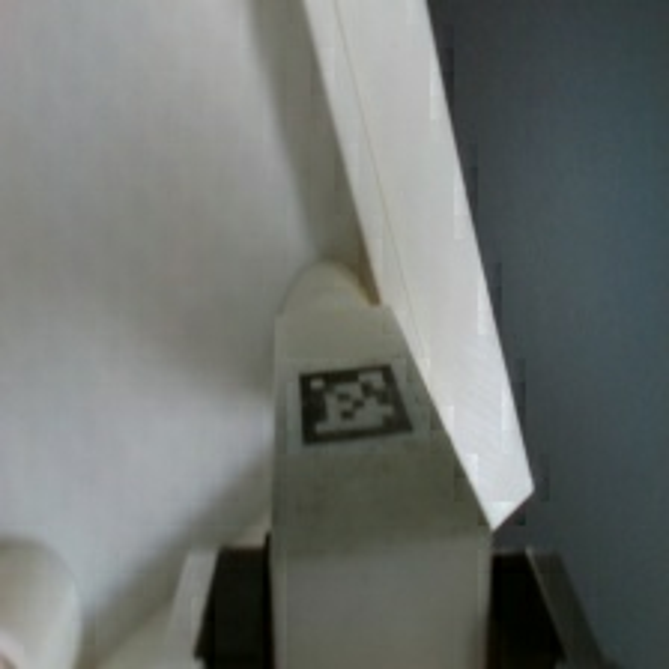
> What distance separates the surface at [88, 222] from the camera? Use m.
about 0.142 m
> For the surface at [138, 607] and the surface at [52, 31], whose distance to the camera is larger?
the surface at [138, 607]
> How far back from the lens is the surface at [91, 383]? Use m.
about 0.149 m
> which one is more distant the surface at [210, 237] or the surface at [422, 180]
the surface at [210, 237]
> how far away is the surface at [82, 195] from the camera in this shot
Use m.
about 0.140 m
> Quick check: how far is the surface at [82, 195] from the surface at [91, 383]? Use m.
about 0.033 m
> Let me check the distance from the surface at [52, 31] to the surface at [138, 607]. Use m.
about 0.106 m
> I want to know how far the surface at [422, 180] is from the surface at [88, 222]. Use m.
about 0.099 m
